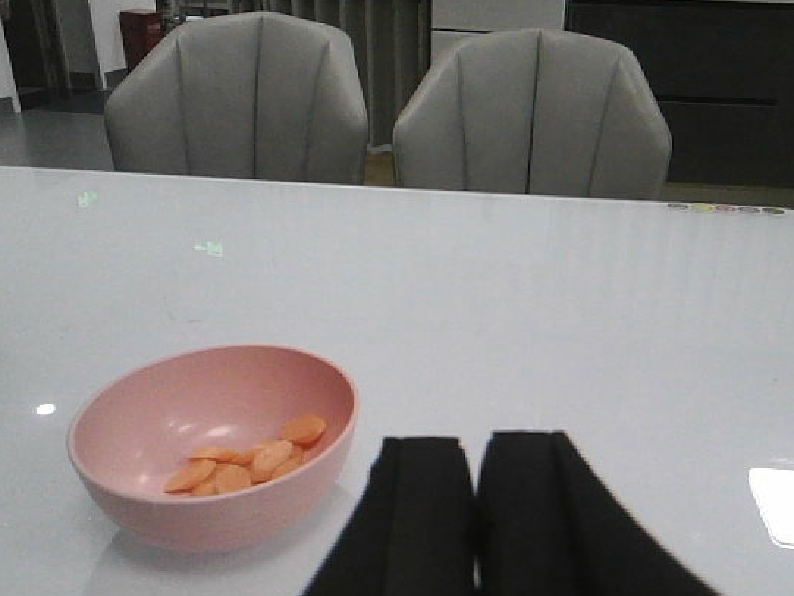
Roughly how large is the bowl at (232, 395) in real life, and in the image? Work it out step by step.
Physical size ≈ 12.5 cm
Opposite edges: (84, 485), (355, 411)
Apparent size = √((355 − 84)² + (485 − 411)²) = 281 px
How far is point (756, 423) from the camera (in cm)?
46.5
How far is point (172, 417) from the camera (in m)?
0.390
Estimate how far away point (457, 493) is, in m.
0.094
